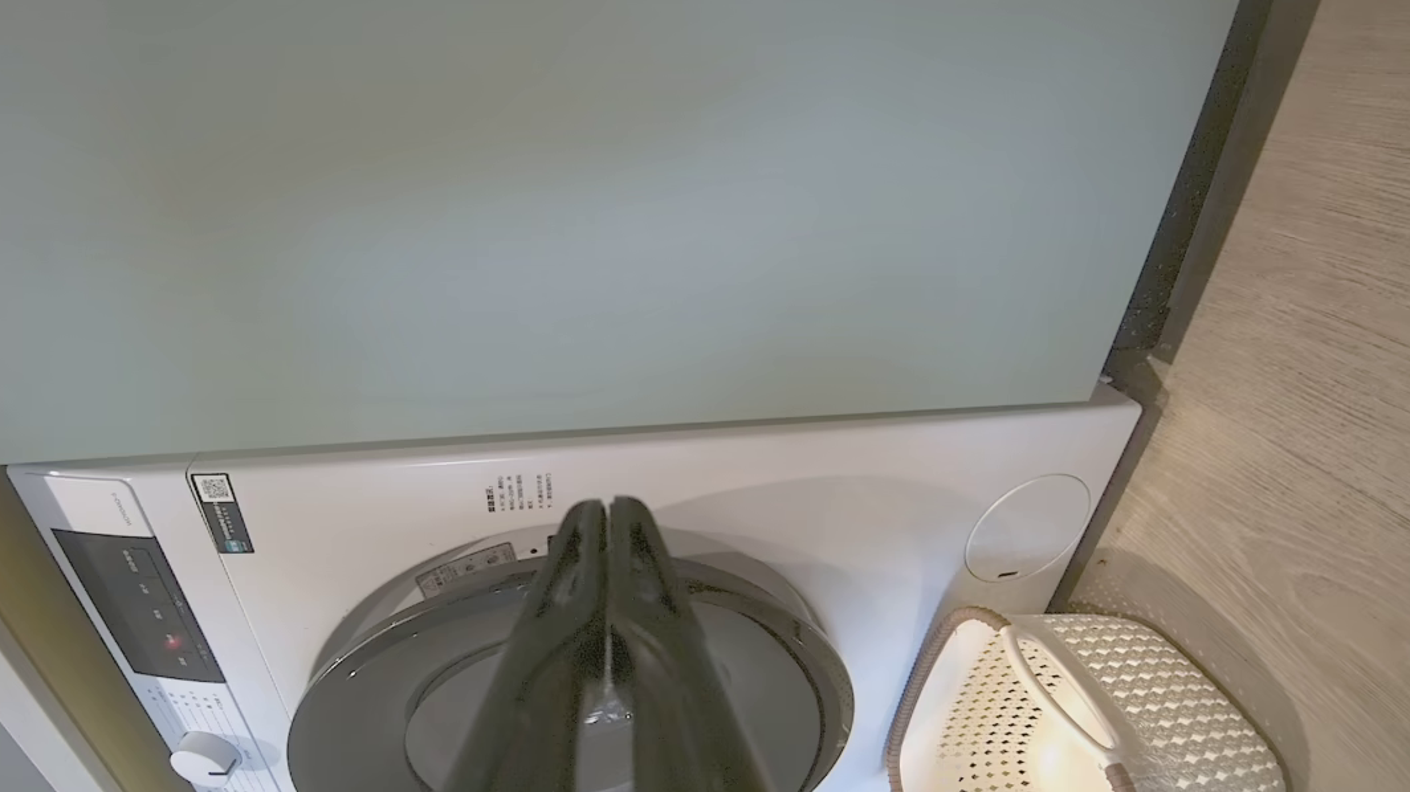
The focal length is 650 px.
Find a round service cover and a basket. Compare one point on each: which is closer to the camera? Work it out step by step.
Round service cover: pixel (383, 717), depth: about 51.1 cm
Basket: pixel (1096, 723), depth: about 39.7 cm
Compare the depths: 39.7 < 51.1
Answer: basket
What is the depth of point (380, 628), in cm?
42.8
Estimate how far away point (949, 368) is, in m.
0.431
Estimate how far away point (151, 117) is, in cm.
30.7
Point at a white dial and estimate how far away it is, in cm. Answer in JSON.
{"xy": [207, 756], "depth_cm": 54.4}
